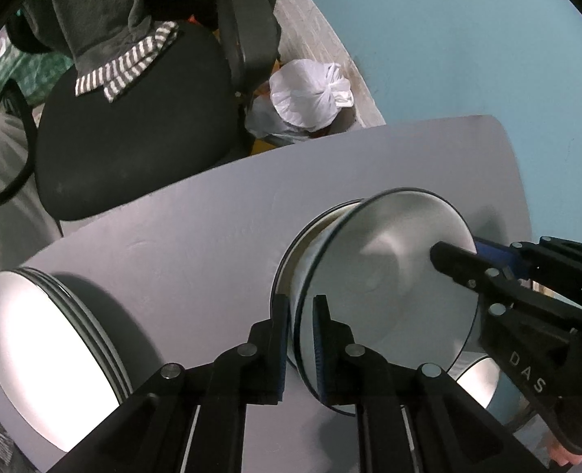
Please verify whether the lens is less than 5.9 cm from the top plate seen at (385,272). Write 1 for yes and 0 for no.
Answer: 0
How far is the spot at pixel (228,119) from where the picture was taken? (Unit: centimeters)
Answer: It's about 38.0 cm away.
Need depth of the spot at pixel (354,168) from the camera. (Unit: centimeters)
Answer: Close to 17.7 cm.
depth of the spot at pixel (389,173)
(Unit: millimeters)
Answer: Somewhere near 183 mm.
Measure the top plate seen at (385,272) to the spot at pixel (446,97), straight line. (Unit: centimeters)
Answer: It comes to 38.4 cm.
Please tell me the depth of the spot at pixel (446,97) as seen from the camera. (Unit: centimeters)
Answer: It's roughly 31.8 cm from the lens.
